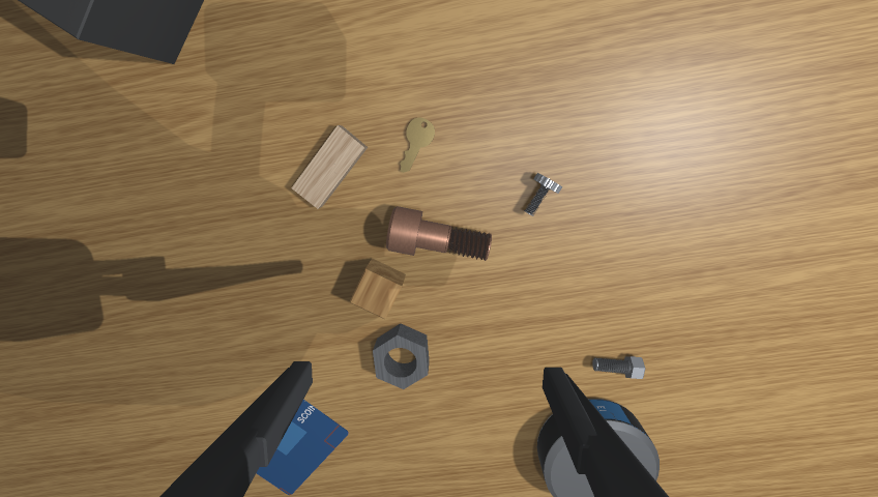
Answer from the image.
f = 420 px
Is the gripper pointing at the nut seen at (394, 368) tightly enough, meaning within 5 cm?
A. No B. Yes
A
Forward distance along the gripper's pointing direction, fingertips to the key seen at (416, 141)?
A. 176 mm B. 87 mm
A
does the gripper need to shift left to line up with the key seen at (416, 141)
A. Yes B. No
A
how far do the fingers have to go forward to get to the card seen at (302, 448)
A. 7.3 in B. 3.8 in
A
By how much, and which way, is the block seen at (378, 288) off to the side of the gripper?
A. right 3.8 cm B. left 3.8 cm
B
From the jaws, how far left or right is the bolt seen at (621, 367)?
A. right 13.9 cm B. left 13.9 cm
A
